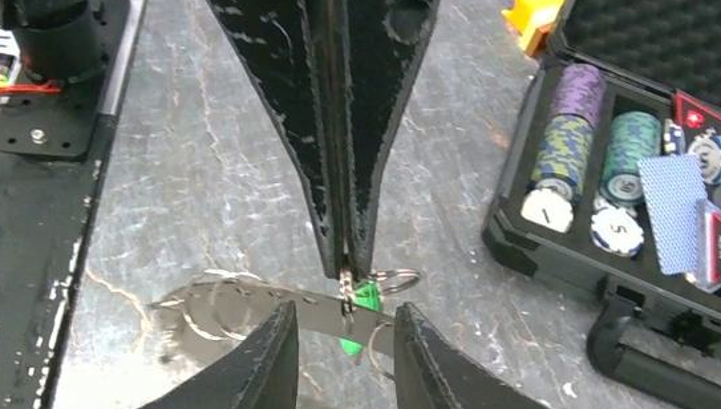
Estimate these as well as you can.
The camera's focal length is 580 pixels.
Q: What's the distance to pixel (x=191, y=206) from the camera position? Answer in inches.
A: 17.4 in.
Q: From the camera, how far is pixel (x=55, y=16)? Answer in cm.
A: 42.6 cm.
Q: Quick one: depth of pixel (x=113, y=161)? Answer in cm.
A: 45.4 cm.
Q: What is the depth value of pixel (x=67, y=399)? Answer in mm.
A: 350 mm.
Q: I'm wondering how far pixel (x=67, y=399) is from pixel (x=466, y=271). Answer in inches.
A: 11.6 in.
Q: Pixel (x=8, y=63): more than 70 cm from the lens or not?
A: No.
